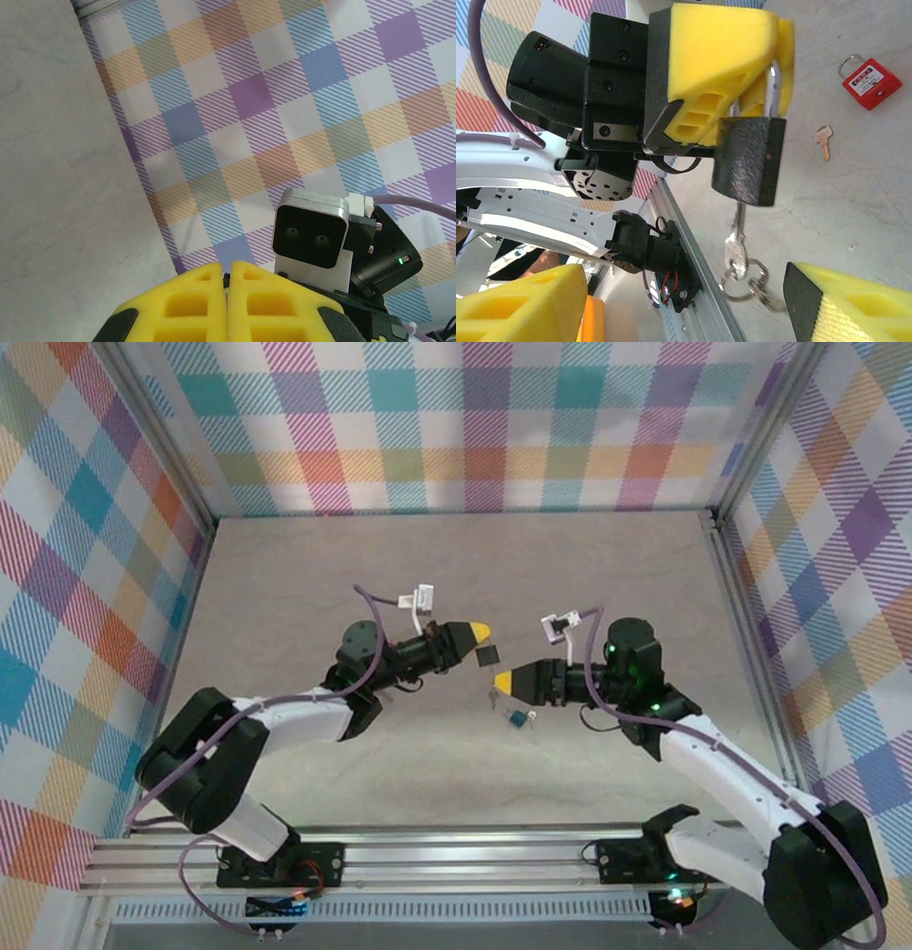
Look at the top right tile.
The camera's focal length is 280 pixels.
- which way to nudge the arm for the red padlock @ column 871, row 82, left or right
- Right
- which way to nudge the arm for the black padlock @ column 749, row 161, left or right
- Right
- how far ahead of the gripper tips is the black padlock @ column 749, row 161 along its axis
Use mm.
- 13 millimetres
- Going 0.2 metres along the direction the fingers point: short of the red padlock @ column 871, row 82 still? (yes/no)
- Yes
